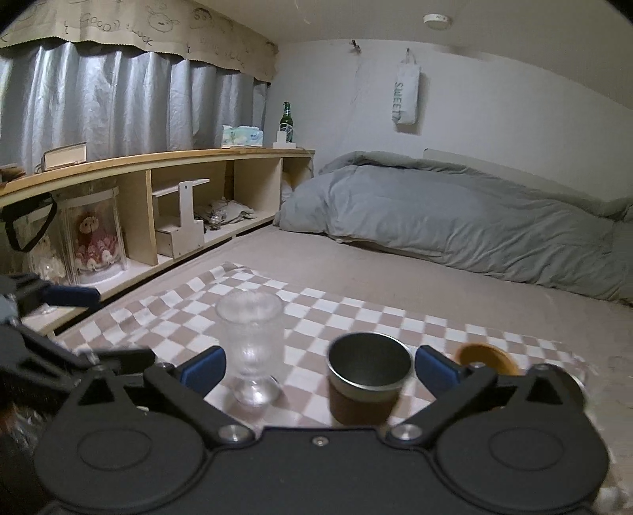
the surface at x=431, y=382 distance from lens: 112 millimeters
larger camera distance the surface at x=237, y=345 or the surface at x=356, y=90: the surface at x=356, y=90
the surface at x=268, y=27 depth (from camera): 1062 millimeters
the surface at x=387, y=157 → the surface at x=356, y=90 length: 409 millimeters
extra camera distance the surface at x=387, y=157 compared to the surface at x=539, y=300: 486 millimeters
the surface at x=184, y=81 camera depth: 889 millimeters
